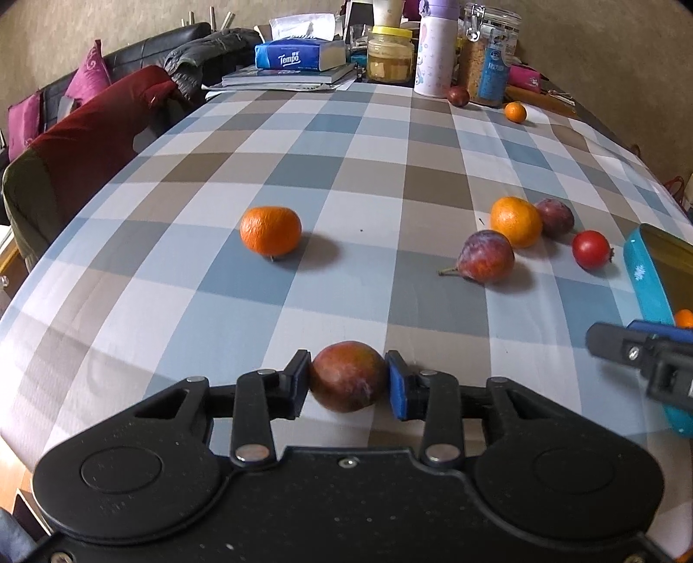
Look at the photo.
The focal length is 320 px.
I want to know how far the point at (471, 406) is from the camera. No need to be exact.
I'd say 9 centimetres.

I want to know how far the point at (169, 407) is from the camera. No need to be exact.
I'd say 8 centimetres.

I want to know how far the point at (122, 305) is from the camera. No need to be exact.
I'd say 19 centimetres.

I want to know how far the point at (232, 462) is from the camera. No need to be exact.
I'd say 6 centimetres.

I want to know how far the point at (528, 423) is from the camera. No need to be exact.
I'd say 6 centimetres.

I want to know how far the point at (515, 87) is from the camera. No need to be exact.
I'd say 57 centimetres.

